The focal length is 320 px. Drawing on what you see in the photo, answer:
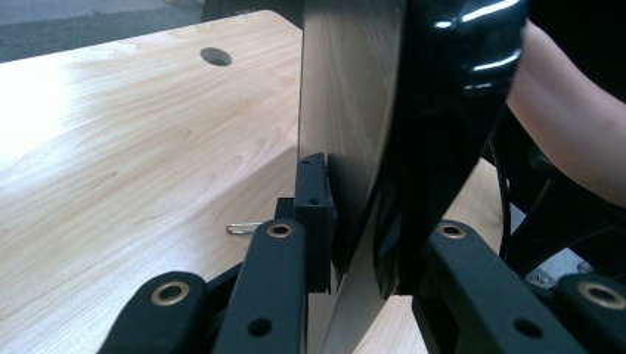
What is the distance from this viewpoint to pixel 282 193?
374 millimetres

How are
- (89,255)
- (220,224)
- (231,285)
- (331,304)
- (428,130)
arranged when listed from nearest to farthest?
(428,130)
(231,285)
(331,304)
(89,255)
(220,224)

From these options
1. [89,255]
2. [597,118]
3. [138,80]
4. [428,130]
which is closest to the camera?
[428,130]

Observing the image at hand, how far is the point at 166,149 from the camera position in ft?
1.156

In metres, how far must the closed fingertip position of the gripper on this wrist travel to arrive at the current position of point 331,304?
0.040

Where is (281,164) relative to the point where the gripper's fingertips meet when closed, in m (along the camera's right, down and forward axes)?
(-0.050, -0.018, 0.293)

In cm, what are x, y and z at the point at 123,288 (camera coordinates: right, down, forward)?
(-15.0, 8.8, 25.2)

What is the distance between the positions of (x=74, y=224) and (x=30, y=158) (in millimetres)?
84

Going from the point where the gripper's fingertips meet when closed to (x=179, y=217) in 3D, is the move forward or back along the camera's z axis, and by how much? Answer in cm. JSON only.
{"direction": "forward", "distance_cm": 19.6}

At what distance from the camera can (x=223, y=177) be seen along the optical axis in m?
0.358

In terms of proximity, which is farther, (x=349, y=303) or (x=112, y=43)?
(x=112, y=43)

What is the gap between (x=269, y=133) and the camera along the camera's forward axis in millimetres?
433

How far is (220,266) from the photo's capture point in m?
0.293

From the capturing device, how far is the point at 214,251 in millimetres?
300

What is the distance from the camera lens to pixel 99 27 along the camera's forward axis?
1.440m

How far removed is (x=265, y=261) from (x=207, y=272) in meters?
0.244

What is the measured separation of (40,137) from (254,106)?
0.243 meters

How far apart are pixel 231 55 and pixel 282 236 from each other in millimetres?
506

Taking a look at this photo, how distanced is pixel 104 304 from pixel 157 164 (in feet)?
0.478

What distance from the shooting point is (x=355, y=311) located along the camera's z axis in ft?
0.291

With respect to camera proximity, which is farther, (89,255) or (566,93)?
(566,93)

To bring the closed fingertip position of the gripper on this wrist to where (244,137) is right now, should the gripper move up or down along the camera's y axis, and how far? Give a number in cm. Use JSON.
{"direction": "up", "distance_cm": 5.2}

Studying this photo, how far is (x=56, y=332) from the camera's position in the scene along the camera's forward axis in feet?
0.724

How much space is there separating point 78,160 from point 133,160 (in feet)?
0.152

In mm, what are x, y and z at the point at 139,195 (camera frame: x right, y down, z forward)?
(-167, 18, 307)

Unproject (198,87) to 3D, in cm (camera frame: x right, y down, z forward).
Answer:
(-15.6, -12.2, 43.7)

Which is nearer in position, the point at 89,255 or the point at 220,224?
the point at 89,255
